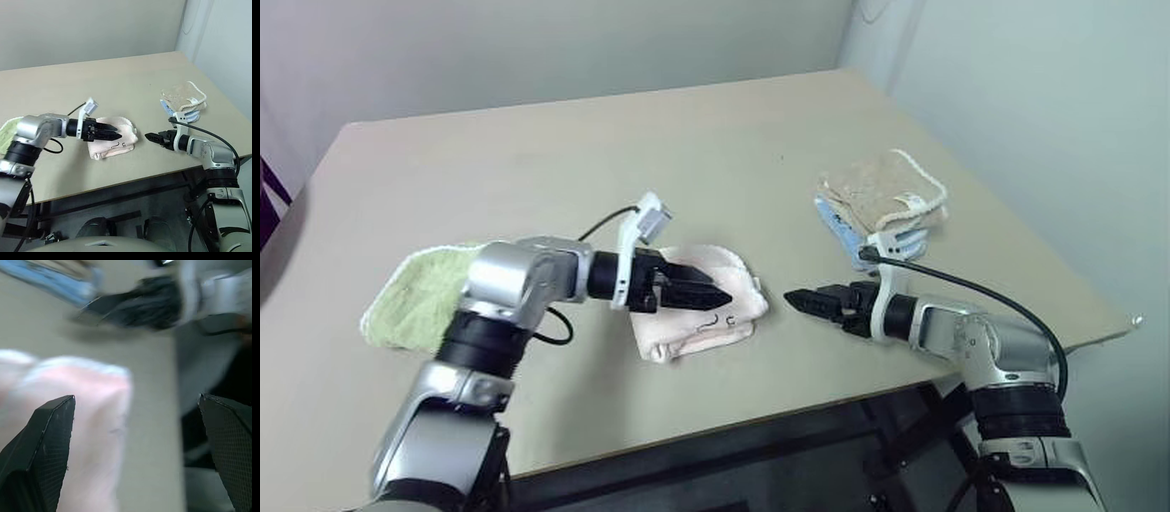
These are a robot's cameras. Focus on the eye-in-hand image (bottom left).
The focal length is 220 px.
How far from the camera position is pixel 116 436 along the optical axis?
0.22m

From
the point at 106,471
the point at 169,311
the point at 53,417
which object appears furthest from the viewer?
the point at 169,311

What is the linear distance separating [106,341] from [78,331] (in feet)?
0.13

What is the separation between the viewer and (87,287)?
326 mm

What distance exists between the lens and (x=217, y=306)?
0.986 ft

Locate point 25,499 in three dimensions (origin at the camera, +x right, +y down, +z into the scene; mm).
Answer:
(-27, 31, 59)

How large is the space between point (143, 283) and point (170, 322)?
0.06m

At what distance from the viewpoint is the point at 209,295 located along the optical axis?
29.3cm

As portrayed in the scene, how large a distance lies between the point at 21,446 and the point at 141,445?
175mm

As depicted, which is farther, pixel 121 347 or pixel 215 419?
pixel 121 347

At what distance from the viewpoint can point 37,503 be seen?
0.06 meters

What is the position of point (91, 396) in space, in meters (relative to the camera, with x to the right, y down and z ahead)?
(-0.035, 0.010, 0.224)

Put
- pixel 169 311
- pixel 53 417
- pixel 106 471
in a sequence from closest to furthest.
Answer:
pixel 53 417 → pixel 106 471 → pixel 169 311

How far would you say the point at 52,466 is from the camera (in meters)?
0.07

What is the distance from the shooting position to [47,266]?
1.008 feet

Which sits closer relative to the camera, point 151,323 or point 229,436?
point 229,436

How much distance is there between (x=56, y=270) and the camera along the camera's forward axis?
0.31 meters

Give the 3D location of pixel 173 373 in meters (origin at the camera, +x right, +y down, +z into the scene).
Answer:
(0.068, -0.018, 0.321)

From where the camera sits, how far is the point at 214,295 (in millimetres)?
294

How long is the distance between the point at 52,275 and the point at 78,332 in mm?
105

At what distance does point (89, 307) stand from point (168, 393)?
14.5cm

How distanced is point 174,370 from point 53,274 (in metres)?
0.23

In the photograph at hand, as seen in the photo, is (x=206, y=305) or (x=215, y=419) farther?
(x=206, y=305)
